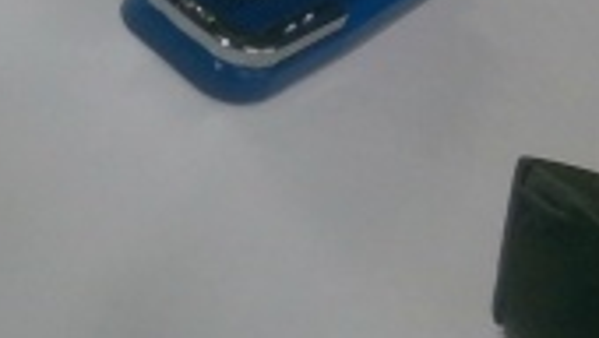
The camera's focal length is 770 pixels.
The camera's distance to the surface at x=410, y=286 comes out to 20.3 centimetres.
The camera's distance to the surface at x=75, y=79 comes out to 21.4 centimetres.
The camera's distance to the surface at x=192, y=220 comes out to 19.5 centimetres.
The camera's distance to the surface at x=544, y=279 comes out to 9.4 centimetres.
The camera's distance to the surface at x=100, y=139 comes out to 20.2 centimetres.
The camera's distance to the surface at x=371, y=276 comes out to 20.2 centimetres.
